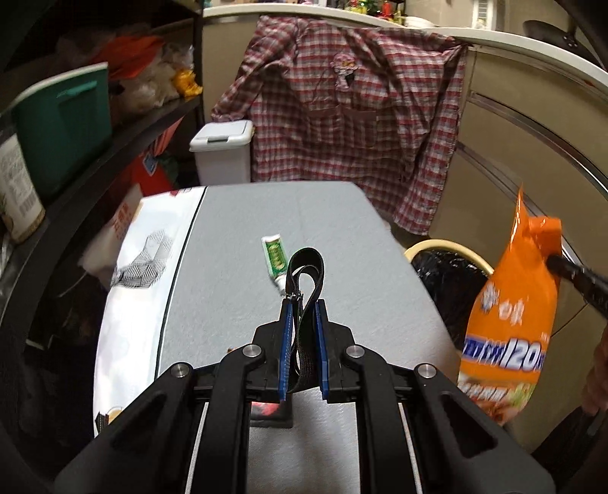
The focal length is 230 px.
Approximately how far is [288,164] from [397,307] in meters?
0.814

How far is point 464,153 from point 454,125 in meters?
0.092

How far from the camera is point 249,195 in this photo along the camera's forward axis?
18.08 inches

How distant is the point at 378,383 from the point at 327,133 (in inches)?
36.31

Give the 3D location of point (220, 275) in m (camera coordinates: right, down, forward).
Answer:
(-0.117, 0.039, 0.313)

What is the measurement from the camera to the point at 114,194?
0.374 m

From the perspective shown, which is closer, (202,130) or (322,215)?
(322,215)

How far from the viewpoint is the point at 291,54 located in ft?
2.057

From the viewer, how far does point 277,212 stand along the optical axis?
0.425m

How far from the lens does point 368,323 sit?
10.98 inches

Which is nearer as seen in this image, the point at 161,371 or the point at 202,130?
the point at 161,371

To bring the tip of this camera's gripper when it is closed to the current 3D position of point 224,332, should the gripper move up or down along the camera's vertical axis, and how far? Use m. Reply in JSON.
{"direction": "down", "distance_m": 0.066}

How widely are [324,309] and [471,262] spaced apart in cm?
49.0

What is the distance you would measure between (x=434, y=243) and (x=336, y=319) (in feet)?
0.983

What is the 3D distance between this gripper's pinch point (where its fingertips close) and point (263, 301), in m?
0.172

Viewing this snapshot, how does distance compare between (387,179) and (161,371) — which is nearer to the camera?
(161,371)

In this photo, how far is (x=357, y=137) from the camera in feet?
2.640

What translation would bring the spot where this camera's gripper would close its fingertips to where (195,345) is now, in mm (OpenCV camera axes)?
(-128, 80, 105)

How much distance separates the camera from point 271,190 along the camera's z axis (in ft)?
1.563

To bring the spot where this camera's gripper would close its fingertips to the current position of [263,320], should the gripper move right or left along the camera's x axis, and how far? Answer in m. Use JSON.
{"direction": "left", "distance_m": 0.049}

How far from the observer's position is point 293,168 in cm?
97.3

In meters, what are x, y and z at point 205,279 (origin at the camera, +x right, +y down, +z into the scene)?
(-0.138, 0.044, 0.305)

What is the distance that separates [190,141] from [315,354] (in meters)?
0.943

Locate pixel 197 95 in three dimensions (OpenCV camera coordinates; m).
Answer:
(-0.382, -0.543, 0.644)

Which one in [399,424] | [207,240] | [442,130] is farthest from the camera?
[442,130]

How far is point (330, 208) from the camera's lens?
449mm

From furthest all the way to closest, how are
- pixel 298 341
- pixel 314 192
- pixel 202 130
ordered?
pixel 202 130
pixel 314 192
pixel 298 341
